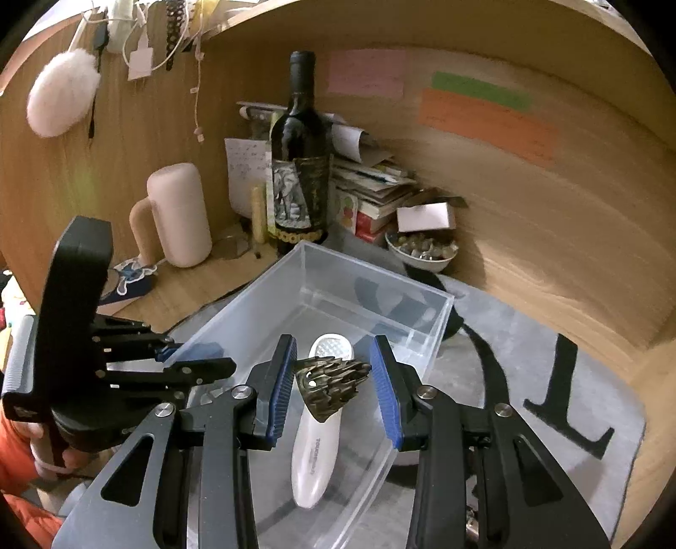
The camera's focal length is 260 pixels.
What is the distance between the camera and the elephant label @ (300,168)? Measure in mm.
Its depth is about 250 millimetres.
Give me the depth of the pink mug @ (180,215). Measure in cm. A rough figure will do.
Close to 29 centimetres.
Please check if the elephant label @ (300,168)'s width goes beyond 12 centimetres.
No.
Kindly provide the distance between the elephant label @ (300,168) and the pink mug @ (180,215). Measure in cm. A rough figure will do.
About 17 centimetres.
